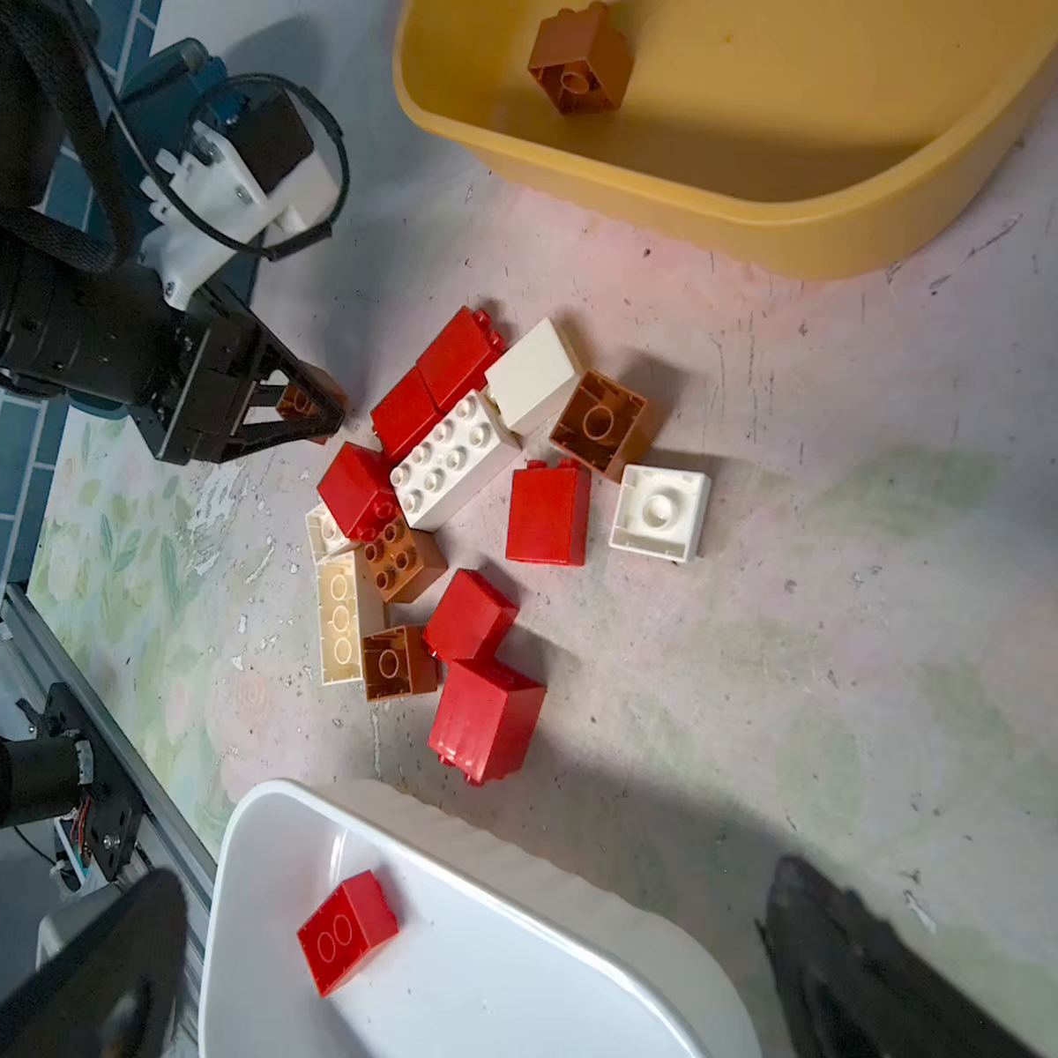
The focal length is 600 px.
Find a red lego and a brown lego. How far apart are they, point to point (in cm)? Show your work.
Red lego: pixel (548, 494), depth: about 25.9 cm
Brown lego: pixel (584, 60), depth: about 24.7 cm
Difference across the image: about 16.8 cm
Depth difference = 25.9 - 24.7 = 1.2 cm
Straight-line distance = sqrt(difference across the image^2 + depth difference^2) = sqrt(16.8^2 + 1.2^2) = 16.8 cm
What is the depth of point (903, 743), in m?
0.189
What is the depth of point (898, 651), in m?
0.193
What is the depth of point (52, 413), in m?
0.679
